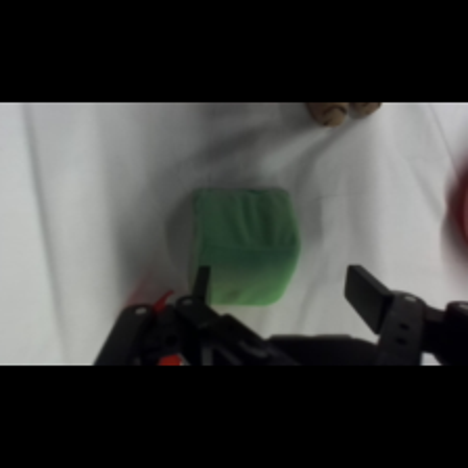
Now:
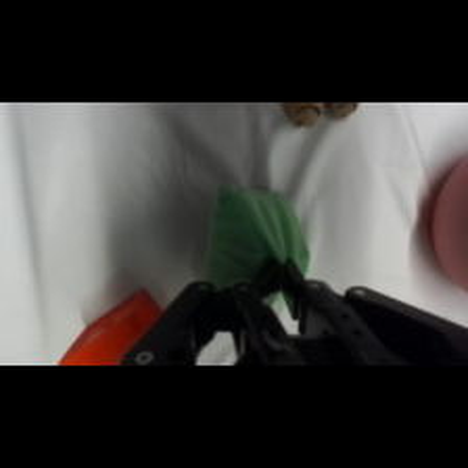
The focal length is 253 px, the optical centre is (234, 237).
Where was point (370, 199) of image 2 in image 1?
[398, 193]
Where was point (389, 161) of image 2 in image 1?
[415, 155]
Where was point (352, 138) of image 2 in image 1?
[376, 135]
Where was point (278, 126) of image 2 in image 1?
[304, 127]
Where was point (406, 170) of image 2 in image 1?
[432, 162]
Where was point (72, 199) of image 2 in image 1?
[119, 209]
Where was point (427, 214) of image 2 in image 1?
[456, 204]
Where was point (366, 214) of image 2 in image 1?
[395, 207]
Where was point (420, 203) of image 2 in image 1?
[449, 194]
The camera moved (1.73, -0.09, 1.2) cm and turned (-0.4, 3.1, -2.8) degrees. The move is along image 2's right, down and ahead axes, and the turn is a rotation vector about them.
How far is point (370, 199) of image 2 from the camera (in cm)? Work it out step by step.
Same point in image 1: (398, 193)
Lens distortion: small
Corrected for the turn = (398, 193) rotated by (0.4, -3.1, 2.8) degrees = (381, 200)
Disparity in x = 381 - 370 = 11 px
Pixels from centre = 381 - 234 = 147 px
Depth = (focal length * move right - pixels from centre * move ahead) / disparity = (253 * 1.73 - 147 * 1.2) / 11 = (437.69 - 176.4) / 11 = 261.29 / 11 = 23.8 cm
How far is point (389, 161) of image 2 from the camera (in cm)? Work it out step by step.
Same point in image 1: (415, 155)
Lens distortion: small
Corrected for the turn = (415, 155) rotated by (0.4, -3.1, 2.8) degrees = (399, 164)
Disparity in x = 399 - 389 = 10 px
Pixels from centre = 399 - 234 = 165 px
Depth = (focal length * move right - pixels from centre * move ahead) / disparity = (253 * 1.73 - 165 * 1.2) / 10 = (437.69 - 198) / 10 = 239.69 / 10 = 24.0 cm
